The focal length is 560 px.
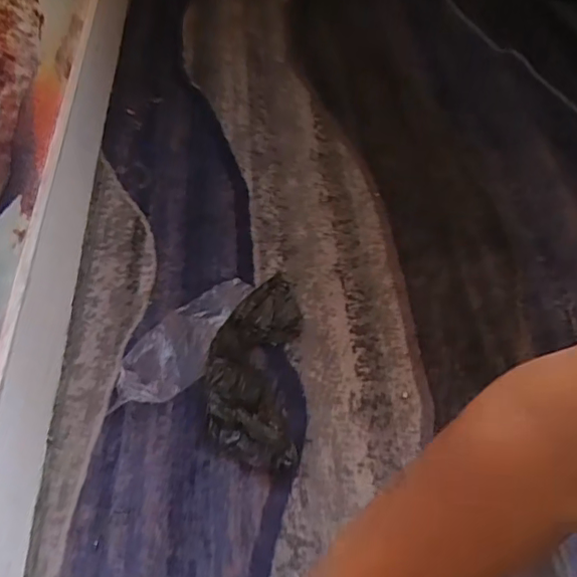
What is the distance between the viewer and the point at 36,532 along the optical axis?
0.49 meters

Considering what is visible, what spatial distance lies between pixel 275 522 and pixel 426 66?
613mm

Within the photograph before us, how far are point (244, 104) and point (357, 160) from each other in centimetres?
18.7

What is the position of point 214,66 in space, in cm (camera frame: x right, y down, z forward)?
(-10.7, -32.2, 81.7)

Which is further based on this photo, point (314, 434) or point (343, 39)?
point (343, 39)

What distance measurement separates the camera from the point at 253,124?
0.75 metres

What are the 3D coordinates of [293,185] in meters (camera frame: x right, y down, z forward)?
(0.006, -0.129, 0.705)

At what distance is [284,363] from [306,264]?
12.5 centimetres

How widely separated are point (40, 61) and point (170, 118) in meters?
0.19

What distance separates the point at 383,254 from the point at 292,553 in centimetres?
32.6

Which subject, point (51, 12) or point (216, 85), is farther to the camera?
point (216, 85)

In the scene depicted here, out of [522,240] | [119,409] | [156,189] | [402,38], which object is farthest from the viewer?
[402,38]

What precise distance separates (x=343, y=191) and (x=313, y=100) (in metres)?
0.15

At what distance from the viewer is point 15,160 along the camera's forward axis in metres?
0.54

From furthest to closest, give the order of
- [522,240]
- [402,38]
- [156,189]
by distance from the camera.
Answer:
[402,38] > [156,189] > [522,240]

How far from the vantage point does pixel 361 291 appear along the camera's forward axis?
61.1 centimetres

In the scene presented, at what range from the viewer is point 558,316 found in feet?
1.91

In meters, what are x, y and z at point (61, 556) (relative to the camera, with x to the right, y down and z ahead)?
(-0.190, 0.224, 0.470)

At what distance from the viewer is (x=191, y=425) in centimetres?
53.1

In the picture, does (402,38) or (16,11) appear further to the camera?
(402,38)

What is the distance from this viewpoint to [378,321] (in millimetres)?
590

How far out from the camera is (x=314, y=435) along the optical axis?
0.52m

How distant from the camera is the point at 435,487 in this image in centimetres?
26.2
